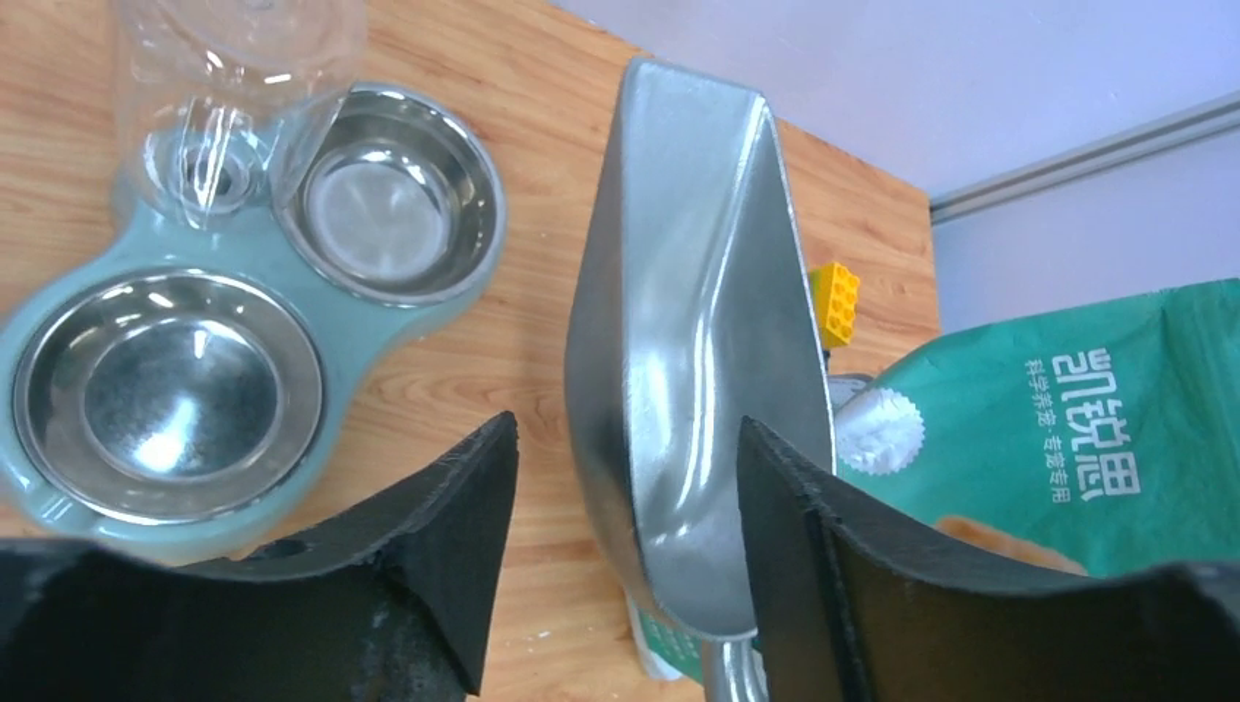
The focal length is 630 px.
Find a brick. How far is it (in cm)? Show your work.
Location: (834, 300)
Endpoints: (832, 262), (845, 343)
Size in the image = sqrt((845 - 832)**2 + (343 - 262)**2) = 82 px
True size ~ 6.9 cm
Distance = focal length * true size / size in the image = 630 * 6.9 / 82 = 53.0 cm
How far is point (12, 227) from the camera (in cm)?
30.3
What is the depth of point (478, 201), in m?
0.407
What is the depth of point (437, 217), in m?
0.415
